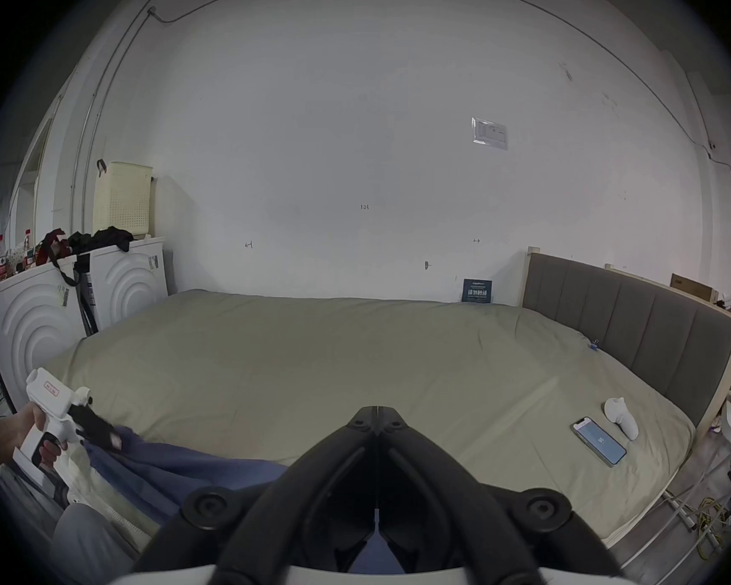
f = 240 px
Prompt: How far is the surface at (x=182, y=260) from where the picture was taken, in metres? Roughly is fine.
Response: It's roughly 1.26 metres from the lens.

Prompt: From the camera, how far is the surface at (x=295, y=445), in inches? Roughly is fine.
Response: Close to 13 inches.

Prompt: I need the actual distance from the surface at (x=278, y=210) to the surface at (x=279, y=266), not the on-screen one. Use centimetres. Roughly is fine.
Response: Best guess: 30 centimetres.

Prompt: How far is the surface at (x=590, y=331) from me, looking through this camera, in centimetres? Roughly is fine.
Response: Depth: 62 centimetres.

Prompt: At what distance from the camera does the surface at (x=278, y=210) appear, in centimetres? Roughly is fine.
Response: The camera is 118 centimetres from the surface at (x=278, y=210).

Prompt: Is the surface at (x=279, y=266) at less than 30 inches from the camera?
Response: no

